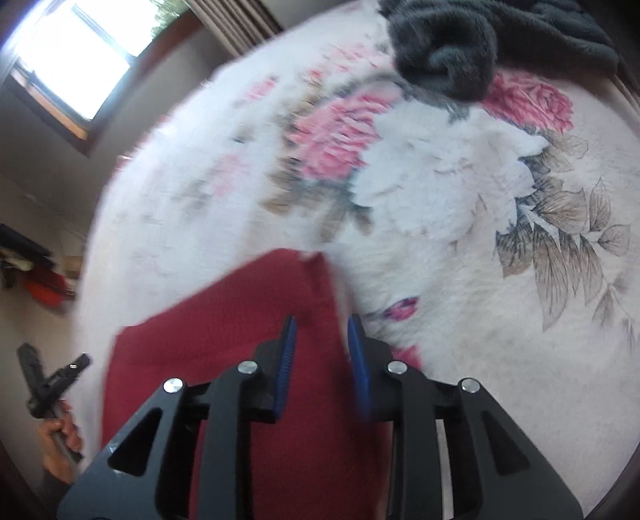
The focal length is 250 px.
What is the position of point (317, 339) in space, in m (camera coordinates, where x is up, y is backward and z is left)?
(-0.051, -0.158, 0.003)

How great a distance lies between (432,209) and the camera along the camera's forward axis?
0.492 feet

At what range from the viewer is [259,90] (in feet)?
1.345

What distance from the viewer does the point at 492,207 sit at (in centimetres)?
12.8

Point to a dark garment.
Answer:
(460, 44)

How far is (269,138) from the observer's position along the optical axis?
11.81 inches

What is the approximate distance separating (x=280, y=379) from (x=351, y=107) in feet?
0.897

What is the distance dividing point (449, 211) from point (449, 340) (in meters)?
0.082

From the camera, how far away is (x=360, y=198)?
0.184 m

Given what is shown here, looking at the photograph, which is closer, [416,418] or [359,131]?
[416,418]

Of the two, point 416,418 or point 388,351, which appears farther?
point 388,351

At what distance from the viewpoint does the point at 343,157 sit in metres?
0.212

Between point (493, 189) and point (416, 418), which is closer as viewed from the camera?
point (416, 418)

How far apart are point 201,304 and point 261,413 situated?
0.559 feet

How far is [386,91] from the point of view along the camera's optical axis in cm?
22.3

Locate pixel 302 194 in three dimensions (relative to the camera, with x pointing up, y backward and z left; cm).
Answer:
(6.3, -22.0, 1.7)

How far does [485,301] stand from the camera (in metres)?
0.114

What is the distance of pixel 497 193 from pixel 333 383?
16.5 cm
